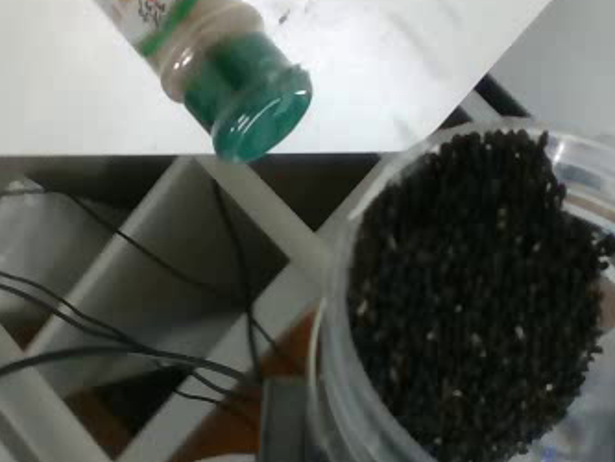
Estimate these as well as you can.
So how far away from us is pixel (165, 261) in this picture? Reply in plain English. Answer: The distance from the camera to pixel (165, 261) is 1.452 m.
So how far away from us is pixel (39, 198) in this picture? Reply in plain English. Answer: The distance from the camera to pixel (39, 198) is 1.486 m.
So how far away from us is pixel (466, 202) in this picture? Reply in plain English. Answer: The distance from the camera to pixel (466, 202) is 0.181 m.
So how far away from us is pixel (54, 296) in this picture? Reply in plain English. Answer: The distance from the camera to pixel (54, 296) is 1.635 m.
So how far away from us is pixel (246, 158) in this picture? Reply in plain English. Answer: The distance from the camera to pixel (246, 158) is 0.348 m.
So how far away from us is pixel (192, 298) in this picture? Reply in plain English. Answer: The distance from the camera to pixel (192, 298) is 1.585 m.
